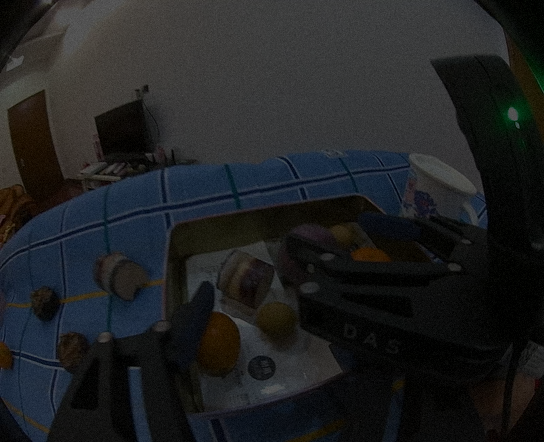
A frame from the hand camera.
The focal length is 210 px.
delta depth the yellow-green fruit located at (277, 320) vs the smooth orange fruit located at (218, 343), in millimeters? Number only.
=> 26
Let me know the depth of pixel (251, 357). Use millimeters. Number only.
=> 128
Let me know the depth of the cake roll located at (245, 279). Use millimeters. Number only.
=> 143
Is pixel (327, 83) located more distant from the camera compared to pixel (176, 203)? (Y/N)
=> Y
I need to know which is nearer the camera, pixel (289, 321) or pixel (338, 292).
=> pixel (338, 292)
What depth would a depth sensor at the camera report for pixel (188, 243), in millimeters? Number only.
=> 187
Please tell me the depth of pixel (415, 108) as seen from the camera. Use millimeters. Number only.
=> 718
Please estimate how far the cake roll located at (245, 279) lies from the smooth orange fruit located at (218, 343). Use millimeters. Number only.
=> 52
